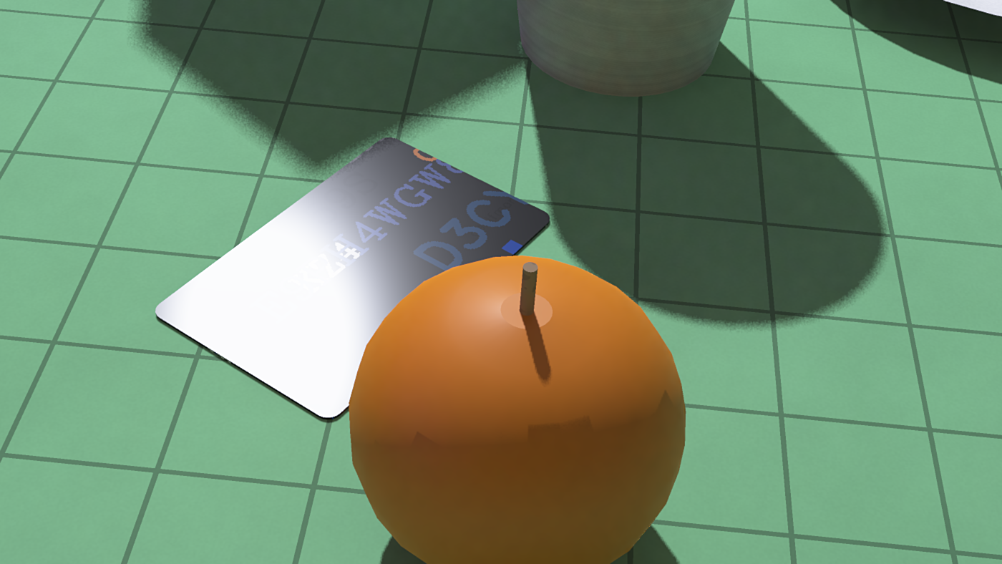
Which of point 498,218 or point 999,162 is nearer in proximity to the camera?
point 498,218

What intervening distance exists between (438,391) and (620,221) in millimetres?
126

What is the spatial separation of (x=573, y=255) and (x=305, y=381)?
0.076m

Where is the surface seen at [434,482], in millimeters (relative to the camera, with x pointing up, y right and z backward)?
(-33, -11, -222)

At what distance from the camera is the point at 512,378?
0.220 meters

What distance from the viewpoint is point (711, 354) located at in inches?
11.97

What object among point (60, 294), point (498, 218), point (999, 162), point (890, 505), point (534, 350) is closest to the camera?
point (534, 350)

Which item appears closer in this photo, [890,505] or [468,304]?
[468,304]

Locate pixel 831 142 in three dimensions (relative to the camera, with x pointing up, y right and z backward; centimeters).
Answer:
(3.8, 9.0, -36.5)

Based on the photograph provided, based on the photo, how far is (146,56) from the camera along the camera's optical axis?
37.9 centimetres

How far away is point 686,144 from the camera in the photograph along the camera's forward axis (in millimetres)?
361

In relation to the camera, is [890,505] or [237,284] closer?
[890,505]

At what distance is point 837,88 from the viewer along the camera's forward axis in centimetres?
38.5

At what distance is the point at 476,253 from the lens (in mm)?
324

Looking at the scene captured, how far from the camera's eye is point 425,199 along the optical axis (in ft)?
1.108

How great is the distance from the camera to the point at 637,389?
227mm

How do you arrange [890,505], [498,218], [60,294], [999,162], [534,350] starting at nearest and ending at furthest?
1. [534,350]
2. [890,505]
3. [60,294]
4. [498,218]
5. [999,162]

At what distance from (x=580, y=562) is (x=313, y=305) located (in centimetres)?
10.6

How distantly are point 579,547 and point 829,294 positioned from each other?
0.122 meters

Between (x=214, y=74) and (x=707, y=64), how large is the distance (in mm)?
140

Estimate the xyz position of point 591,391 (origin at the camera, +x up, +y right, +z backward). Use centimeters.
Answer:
(-1.8, 1.5, -22.2)

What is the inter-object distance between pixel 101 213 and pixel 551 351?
0.153m

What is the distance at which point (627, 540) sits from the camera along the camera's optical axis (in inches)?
9.21
